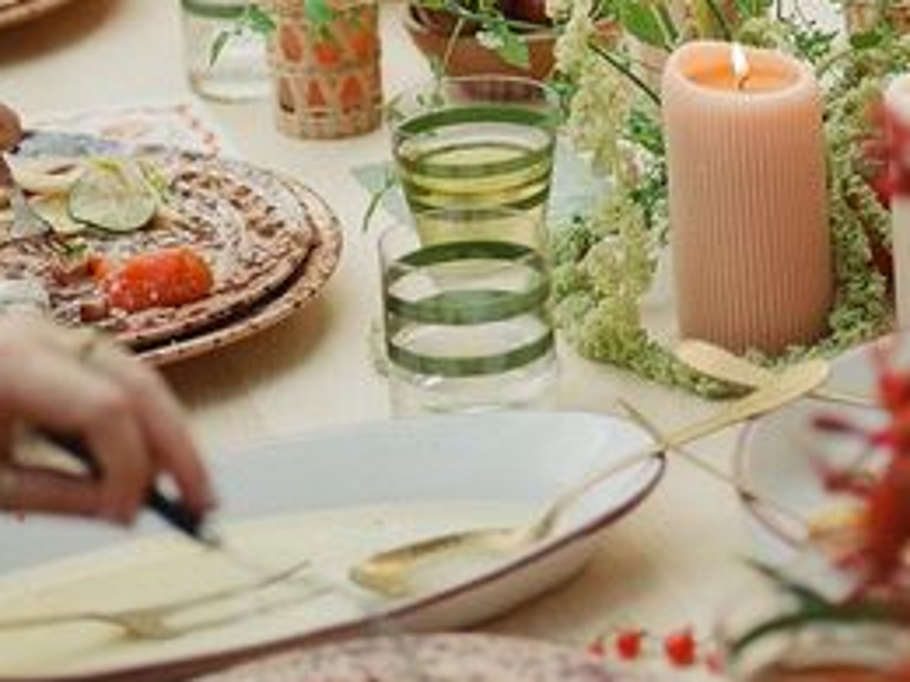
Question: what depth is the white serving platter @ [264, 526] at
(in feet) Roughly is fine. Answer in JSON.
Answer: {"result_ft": 6}

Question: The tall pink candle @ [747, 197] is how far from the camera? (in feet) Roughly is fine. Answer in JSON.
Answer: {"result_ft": 7}

